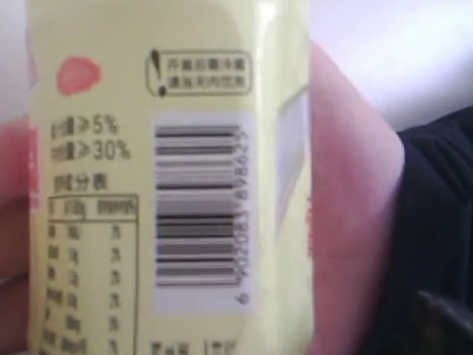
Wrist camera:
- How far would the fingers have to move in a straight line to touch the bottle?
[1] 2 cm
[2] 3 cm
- [2]
